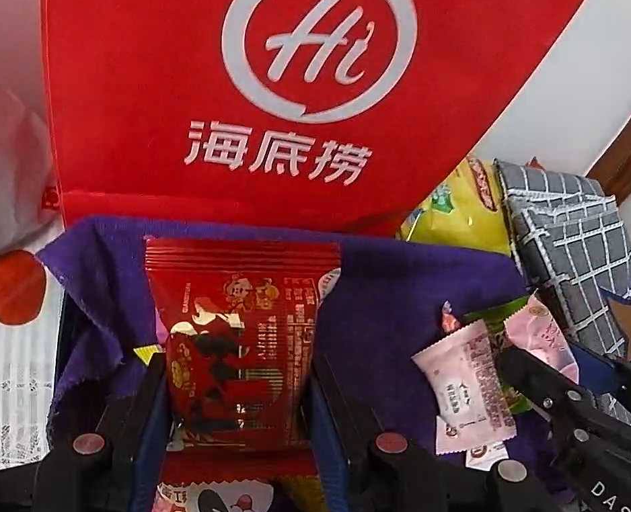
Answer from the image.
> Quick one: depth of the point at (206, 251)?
About 106 mm.
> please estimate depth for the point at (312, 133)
About 196 mm.
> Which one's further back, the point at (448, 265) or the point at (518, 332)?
The point at (448, 265).
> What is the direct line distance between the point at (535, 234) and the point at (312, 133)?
About 230 mm.
